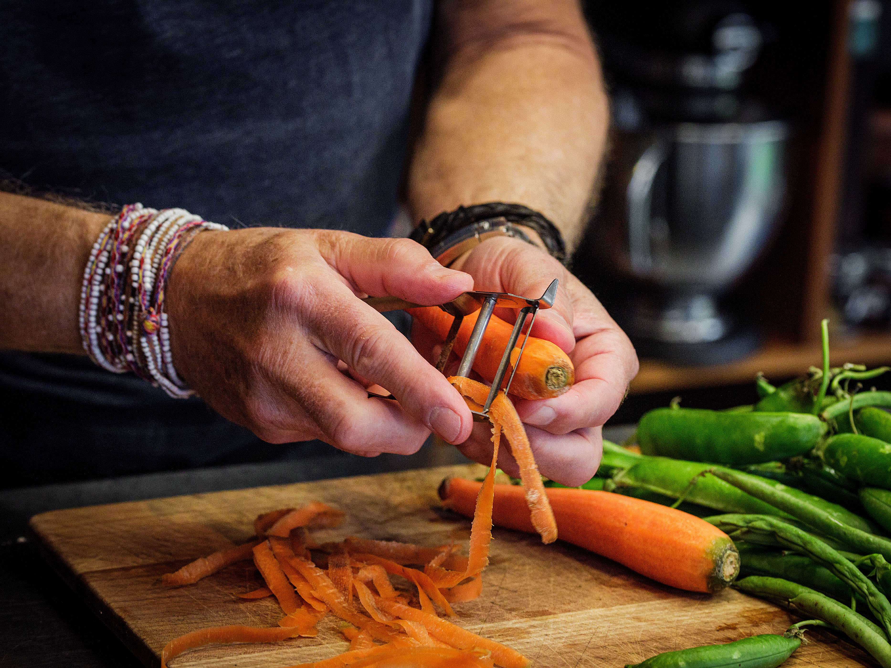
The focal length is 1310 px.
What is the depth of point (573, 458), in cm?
59.9
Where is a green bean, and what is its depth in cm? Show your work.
Position in the image: (796, 499)
Opposite edges: (703, 468), (890, 543)
Size in the image = sqrt((890 - 703)^2 + (543 - 468)^2) = 201 px
Actual size ≈ 9.6 cm
Distance = focal length * actual size / size in the image = 1310 * 9.6 / 201 = 62.6 cm
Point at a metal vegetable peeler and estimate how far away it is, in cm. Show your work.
Position in the image: (478, 329)
Opposite edges: (363, 300), (551, 305)
Size in the image = sqrt((551 - 363)^2 + (305 - 300)^2) = 188 px
Actual size ≈ 8.2 cm
Distance = focal length * actual size / size in the image = 1310 * 8.2 / 188 = 57.1 cm
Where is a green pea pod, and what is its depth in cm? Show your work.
Position in the image: (728, 435)
Opposite edges: (637, 434), (820, 435)
Size in the image = sqrt((820 - 637)^2 + (435 - 434)^2) = 183 px
Actual size ≈ 9.3 cm
Distance = focal length * actual size / size in the image = 1310 * 9.3 / 183 = 66.6 cm
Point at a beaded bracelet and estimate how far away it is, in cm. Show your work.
Position in the image: (135, 292)
Opposite edges: (125, 372), (144, 207)
Size in the image = sqrt((144 - 125)^2 + (372 - 207)^2) = 166 px
Actual size ≈ 7.5 cm
Distance = focal length * actual size / size in the image = 1310 * 7.5 / 166 = 59.2 cm
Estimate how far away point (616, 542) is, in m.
0.637
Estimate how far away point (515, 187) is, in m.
0.755
